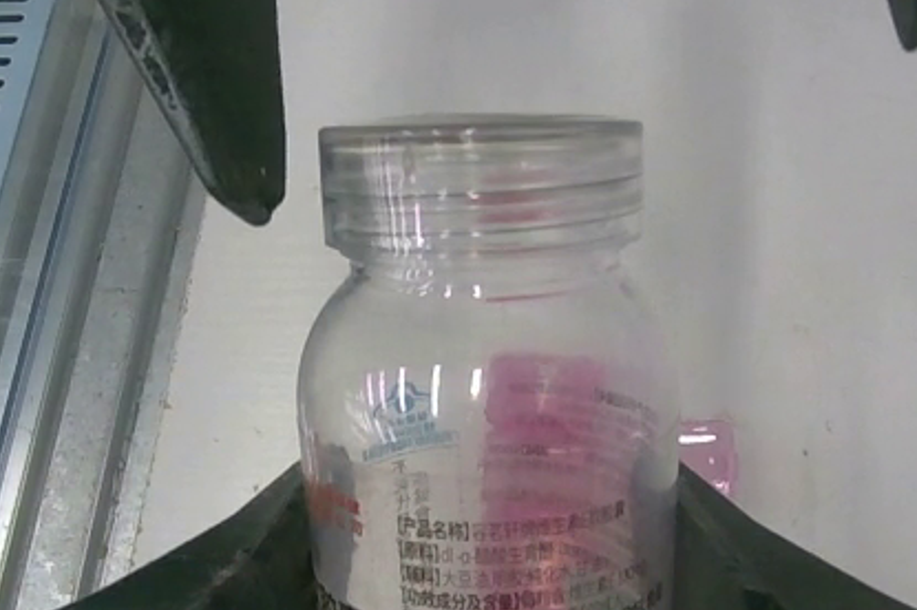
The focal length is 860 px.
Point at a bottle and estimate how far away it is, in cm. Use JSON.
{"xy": [487, 387], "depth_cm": 9.3}
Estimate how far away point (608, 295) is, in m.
0.101
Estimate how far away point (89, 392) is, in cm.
32.0
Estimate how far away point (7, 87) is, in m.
0.362
